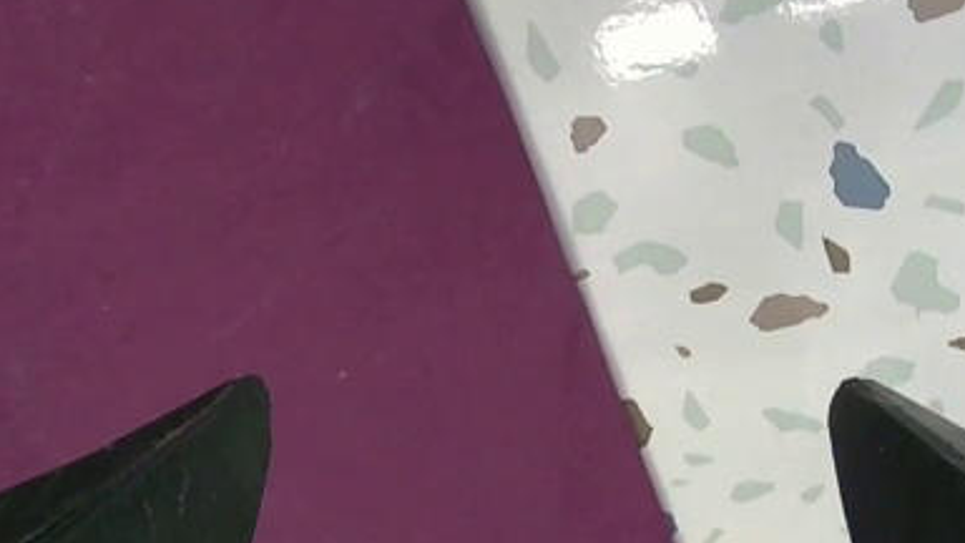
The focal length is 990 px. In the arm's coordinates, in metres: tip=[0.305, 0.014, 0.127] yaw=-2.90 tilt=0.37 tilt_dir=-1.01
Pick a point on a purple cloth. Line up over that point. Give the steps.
Purple cloth: pixel (121, 109)
Spot straight below the gripper: (611, 118)
Error right in the picture ≈ -0.130 m
Error up in the picture ≈ -0.002 m
Picture right, in the arm's axes = (cos(yaw), sin(yaw)) = (cos(-2.90), sin(-2.90)) = (-0.971, -0.239)
Picture up, in the arm's axes = (-sin(yaw), cos(yaw)) = (0.239, -0.971)
Move = error right × picture right + error up × picture up = -0.130 × (-0.971, -0.239) + (-0.002) × (0.239, -0.971) = (0.126, 0.033) m
New position = tip + move = (0.305, 0.014) + (0.126, 0.033) = (0.431, 0.047) m
Distance to move = √(0.126² + 0.033²) = 0.130 m
Lined up to begin with (within 0.02 m)? 0.130 ≥ 0.02, so no
